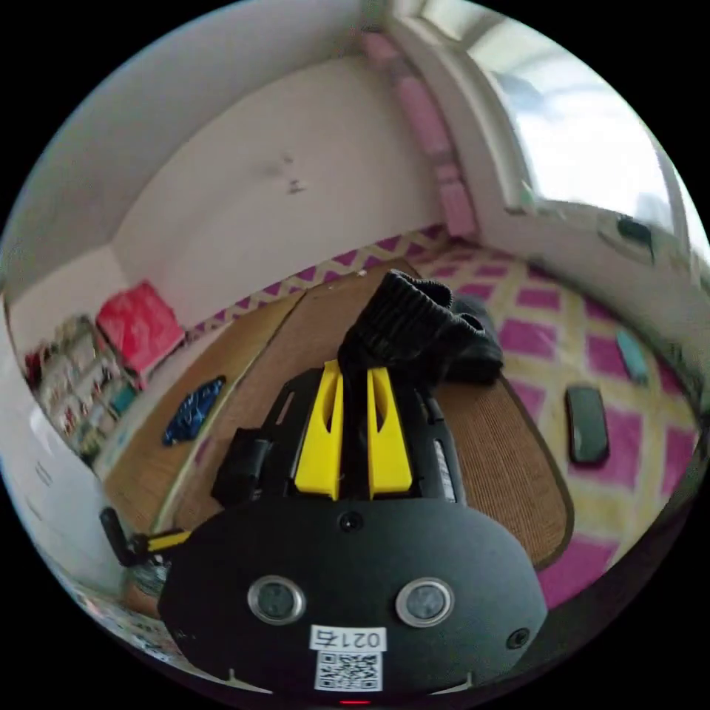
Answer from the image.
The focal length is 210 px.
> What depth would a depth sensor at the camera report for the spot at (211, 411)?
Its depth is about 0.86 meters.
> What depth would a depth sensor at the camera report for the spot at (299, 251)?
Its depth is about 2.00 meters.
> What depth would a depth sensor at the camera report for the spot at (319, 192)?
Its depth is about 1.67 meters.
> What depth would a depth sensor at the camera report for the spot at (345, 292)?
Its depth is about 1.58 meters.
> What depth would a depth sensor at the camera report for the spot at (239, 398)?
Its depth is about 0.87 meters.
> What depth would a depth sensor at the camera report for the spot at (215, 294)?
Its depth is about 2.24 meters.
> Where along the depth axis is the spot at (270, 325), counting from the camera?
I'd say 1.58 meters.
